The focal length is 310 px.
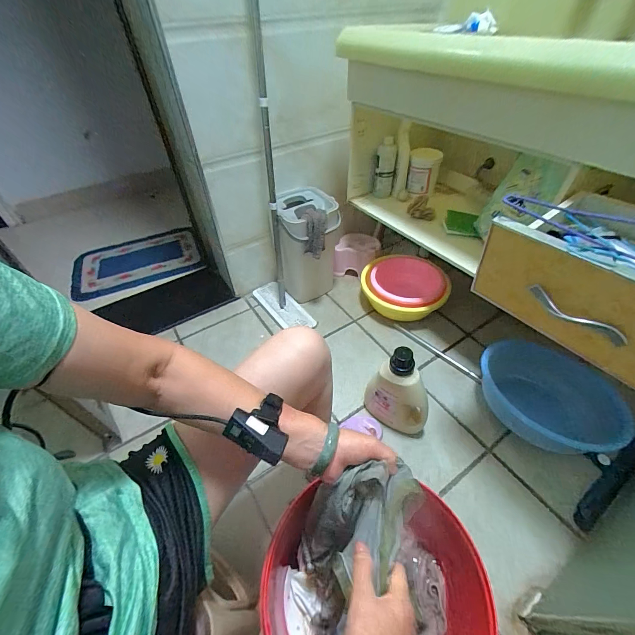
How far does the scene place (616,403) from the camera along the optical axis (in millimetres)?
820

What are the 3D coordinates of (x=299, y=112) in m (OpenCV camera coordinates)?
(-0.057, -0.670, 1.005)

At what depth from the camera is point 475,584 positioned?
0.507 m

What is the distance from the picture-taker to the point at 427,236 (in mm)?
964

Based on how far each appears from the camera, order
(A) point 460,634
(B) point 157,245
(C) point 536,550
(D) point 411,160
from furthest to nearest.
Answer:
(B) point 157,245 → (D) point 411,160 → (C) point 536,550 → (A) point 460,634

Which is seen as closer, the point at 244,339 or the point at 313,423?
the point at 313,423

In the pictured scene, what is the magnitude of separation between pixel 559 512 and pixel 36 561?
1.008 m

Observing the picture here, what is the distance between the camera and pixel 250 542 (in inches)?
29.43

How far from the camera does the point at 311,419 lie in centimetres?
40.2

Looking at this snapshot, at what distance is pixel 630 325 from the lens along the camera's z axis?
40.6 centimetres

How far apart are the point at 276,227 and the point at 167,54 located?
524 millimetres

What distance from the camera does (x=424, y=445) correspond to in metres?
0.882

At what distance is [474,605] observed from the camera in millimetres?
494

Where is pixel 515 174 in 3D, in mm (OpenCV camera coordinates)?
(521, -376, 811)

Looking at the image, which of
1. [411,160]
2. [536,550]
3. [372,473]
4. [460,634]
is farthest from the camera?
[411,160]

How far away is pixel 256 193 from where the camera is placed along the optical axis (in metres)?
1.043

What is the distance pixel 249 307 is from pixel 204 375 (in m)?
0.920

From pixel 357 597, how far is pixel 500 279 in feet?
1.649

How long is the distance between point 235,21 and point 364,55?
337 millimetres

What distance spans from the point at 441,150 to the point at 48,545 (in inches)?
52.21

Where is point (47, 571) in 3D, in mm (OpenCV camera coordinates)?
(-189, 178, 216)

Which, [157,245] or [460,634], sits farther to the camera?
[157,245]

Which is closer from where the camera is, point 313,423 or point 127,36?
point 313,423
